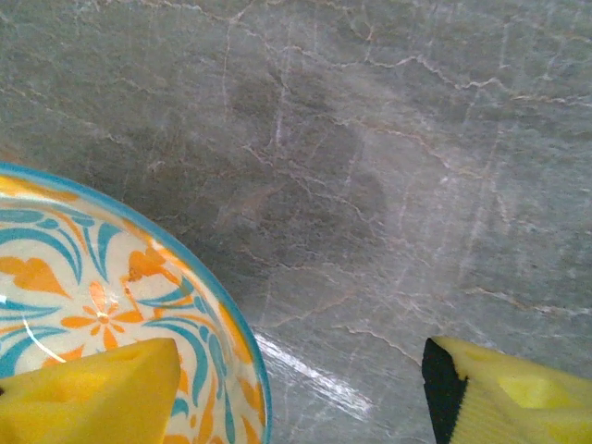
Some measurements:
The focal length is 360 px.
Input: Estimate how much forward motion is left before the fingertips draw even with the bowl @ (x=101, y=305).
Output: 1.0 in.
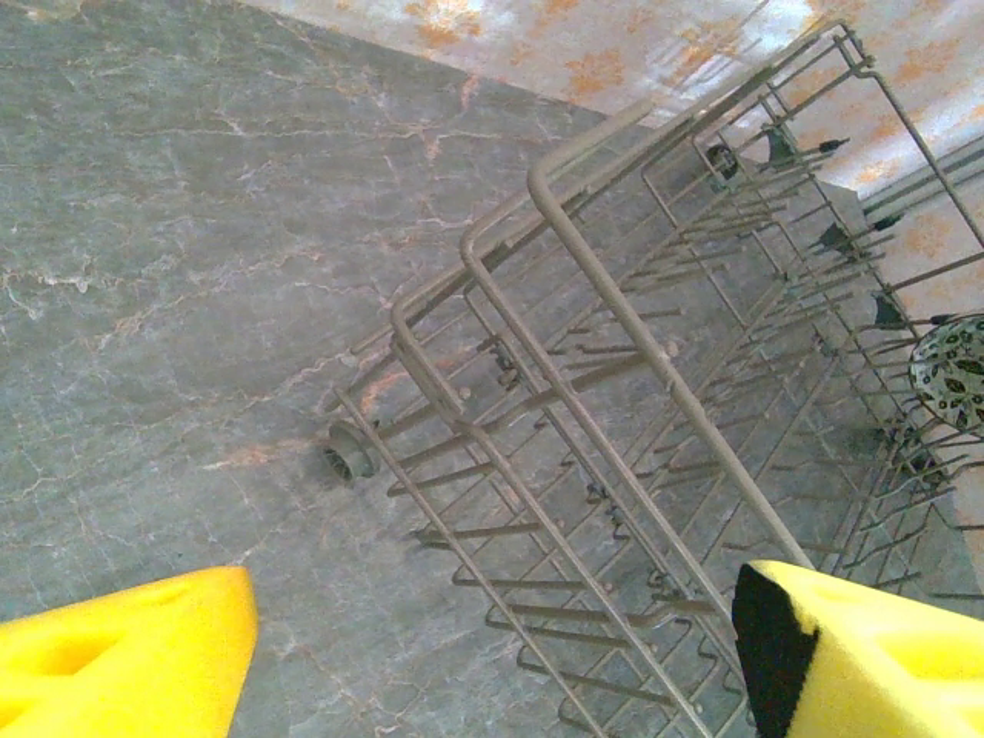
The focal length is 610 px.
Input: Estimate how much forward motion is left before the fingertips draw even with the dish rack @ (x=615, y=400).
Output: 13.4 in.
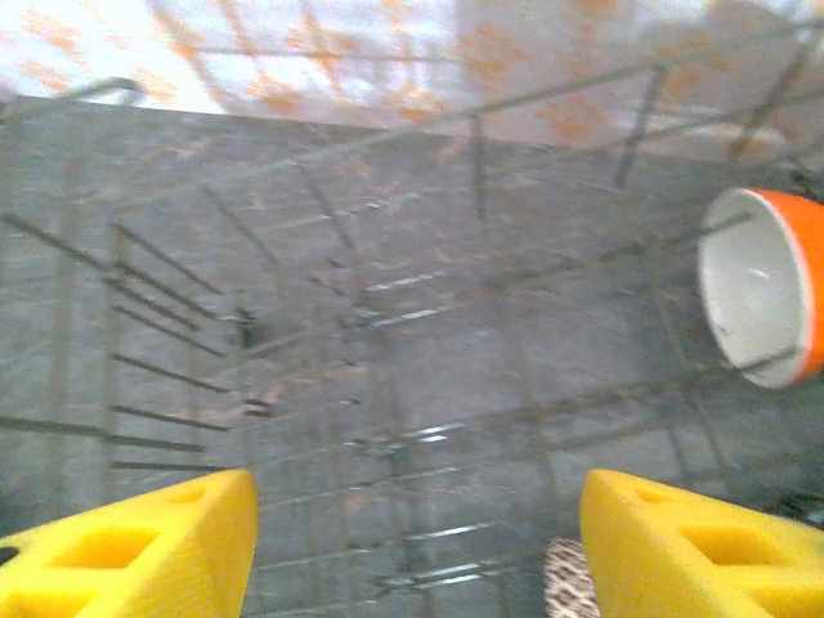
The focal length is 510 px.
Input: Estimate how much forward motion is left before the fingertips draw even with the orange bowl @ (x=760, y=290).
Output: 8.7 in.
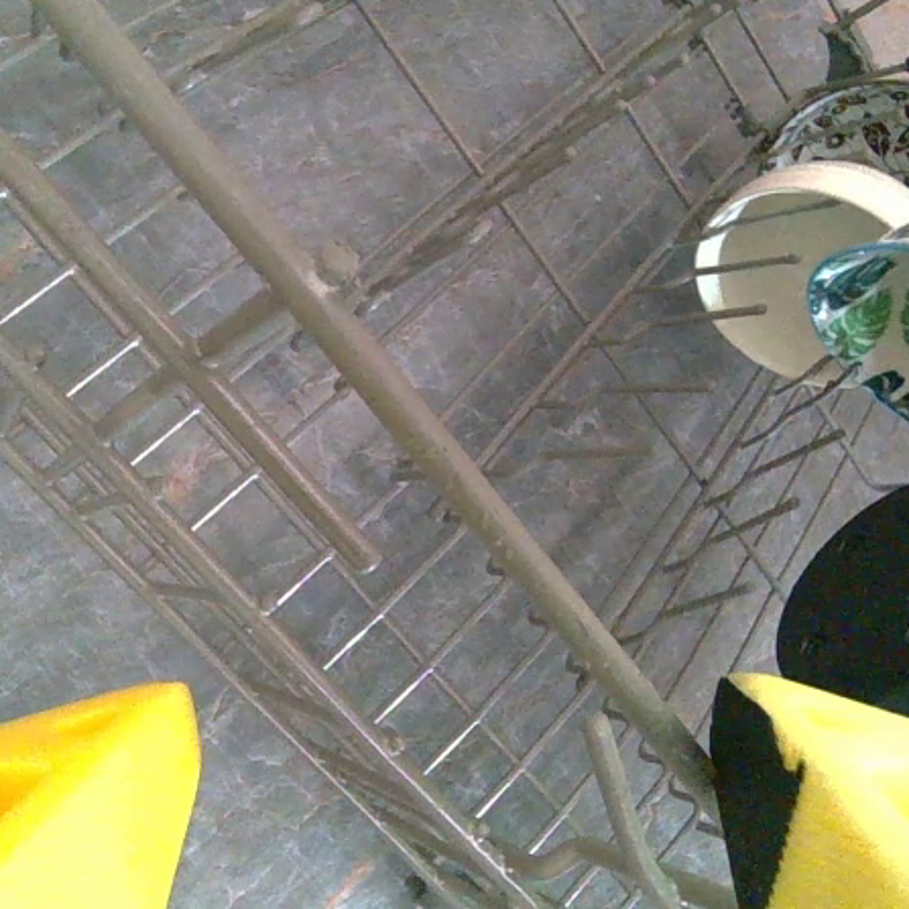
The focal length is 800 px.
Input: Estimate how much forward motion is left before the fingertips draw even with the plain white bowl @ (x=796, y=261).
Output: 12.5 in.
